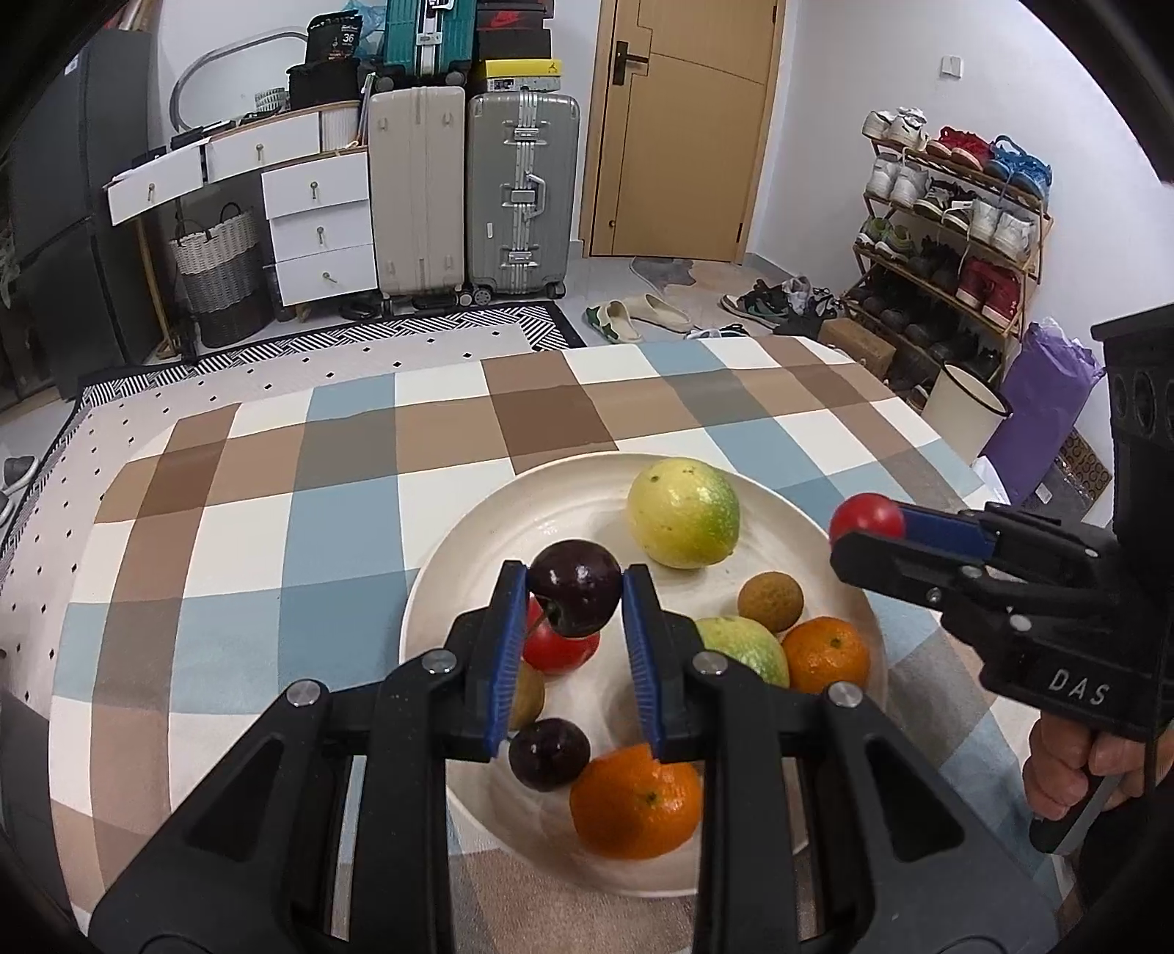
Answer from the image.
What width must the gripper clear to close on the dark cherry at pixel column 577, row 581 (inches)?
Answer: Probably around 0.9 inches.
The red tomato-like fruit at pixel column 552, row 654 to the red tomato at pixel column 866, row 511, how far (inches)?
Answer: About 4.8 inches, straight-line.
